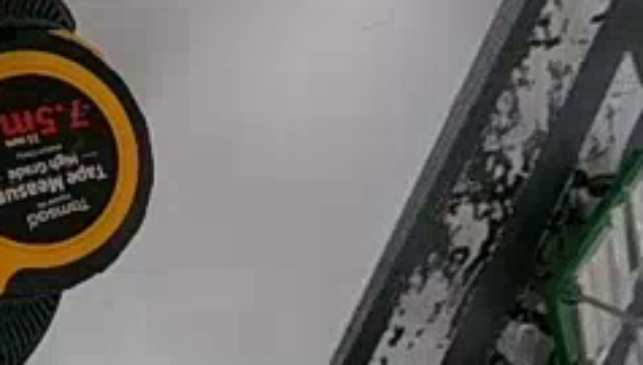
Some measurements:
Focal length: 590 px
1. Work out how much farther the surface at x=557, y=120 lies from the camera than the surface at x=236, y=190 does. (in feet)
7 feet
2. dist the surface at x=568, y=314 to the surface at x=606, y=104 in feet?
3 feet
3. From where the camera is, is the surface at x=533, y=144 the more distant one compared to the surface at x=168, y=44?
Yes
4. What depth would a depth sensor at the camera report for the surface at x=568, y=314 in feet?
8 feet
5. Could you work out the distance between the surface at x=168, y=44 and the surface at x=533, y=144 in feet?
7 feet
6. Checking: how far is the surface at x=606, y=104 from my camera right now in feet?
9 feet
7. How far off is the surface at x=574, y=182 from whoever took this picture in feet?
9 feet
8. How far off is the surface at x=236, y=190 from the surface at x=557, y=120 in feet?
7 feet
